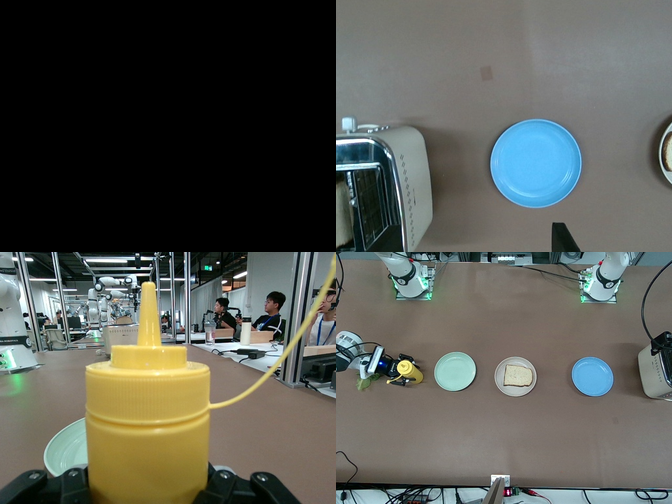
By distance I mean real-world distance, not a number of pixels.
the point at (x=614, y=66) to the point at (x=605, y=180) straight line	0.25 meters
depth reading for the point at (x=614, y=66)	0.56 meters
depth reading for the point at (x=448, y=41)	0.55 meters
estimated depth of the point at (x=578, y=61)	0.56 meters
